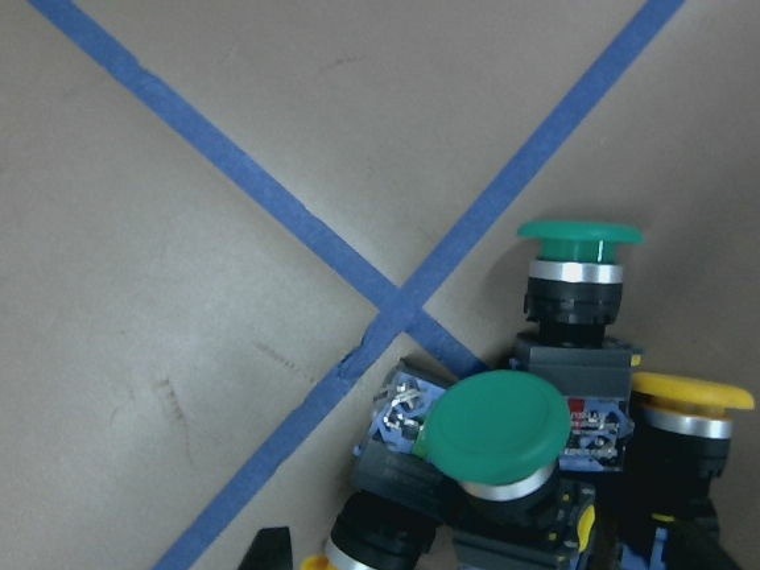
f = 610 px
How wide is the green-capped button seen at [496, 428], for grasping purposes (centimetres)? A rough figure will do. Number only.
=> 4
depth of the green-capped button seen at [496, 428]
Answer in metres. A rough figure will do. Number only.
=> 0.16
